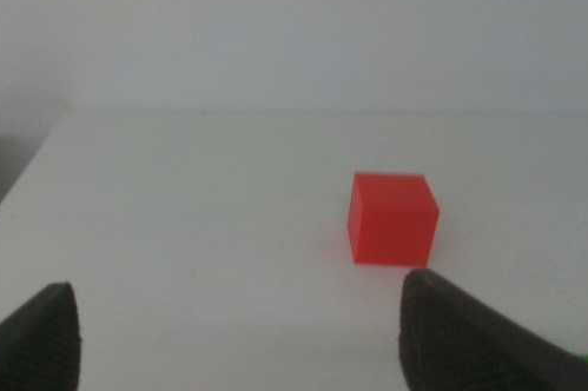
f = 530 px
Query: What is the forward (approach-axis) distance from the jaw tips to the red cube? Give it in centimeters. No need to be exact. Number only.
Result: 24
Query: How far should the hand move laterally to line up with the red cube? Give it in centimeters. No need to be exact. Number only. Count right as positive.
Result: 11
